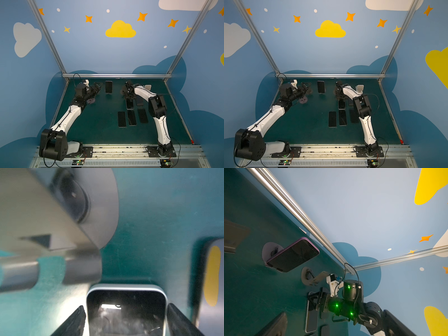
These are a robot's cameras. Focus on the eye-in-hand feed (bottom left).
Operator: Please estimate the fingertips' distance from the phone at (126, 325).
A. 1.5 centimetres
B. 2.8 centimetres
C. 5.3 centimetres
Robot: A. 1.5 centimetres
